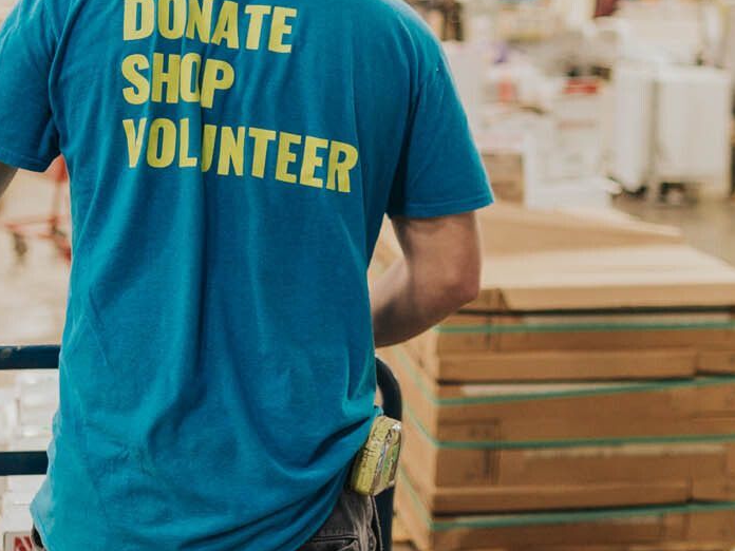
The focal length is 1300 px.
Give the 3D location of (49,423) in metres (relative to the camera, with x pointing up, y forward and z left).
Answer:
(-0.34, 3.02, 0.74)

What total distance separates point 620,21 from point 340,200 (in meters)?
10.5

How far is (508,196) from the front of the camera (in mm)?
5660

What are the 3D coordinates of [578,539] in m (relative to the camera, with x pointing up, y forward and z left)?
(-0.76, 3.94, -0.61)

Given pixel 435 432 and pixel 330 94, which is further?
pixel 435 432

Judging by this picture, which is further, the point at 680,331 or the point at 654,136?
the point at 654,136

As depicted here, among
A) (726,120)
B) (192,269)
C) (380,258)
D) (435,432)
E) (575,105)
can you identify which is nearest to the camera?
(192,269)

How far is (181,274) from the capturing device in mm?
1518

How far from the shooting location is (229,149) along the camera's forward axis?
152 centimetres

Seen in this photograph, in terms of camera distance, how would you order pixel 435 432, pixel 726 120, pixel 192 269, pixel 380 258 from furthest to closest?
1. pixel 726 120
2. pixel 380 258
3. pixel 435 432
4. pixel 192 269

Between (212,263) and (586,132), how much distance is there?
5.58 m

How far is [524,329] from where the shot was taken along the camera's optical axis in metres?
3.77

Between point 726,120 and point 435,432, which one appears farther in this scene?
point 726,120

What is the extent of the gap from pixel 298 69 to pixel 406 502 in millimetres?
2960

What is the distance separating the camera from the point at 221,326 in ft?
5.07

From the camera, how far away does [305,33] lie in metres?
1.51

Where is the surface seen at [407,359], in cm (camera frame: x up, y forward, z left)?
(-27, 431, -12)

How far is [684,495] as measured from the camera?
13.0 ft

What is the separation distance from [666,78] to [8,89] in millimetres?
9791

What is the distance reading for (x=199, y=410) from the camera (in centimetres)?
155

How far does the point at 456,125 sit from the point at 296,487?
1.64ft

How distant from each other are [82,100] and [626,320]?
2.56 meters

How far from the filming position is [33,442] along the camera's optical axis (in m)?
2.78
